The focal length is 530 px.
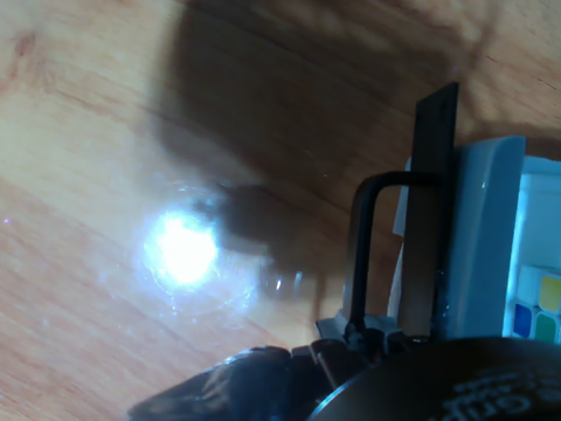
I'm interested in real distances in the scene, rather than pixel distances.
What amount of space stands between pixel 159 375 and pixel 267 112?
0.645ft

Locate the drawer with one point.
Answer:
(538, 234)

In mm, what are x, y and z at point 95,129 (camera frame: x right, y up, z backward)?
(-124, 54, -352)

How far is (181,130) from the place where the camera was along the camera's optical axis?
1.174 feet

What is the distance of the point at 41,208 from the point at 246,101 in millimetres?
155

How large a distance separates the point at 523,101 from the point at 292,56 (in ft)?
0.542

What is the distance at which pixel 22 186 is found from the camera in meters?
0.349

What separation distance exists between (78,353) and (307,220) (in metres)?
0.182

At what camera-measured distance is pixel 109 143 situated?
13.91 inches

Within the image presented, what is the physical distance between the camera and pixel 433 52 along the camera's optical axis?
37.2cm

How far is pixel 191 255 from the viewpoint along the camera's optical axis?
363mm

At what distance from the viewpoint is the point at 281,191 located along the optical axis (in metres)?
0.367

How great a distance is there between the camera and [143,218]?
14.10 inches

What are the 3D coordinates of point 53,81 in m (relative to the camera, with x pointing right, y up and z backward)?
(-0.150, 0.085, -0.348)

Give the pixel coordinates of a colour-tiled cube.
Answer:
(555, 313)

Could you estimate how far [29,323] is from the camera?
0.354m
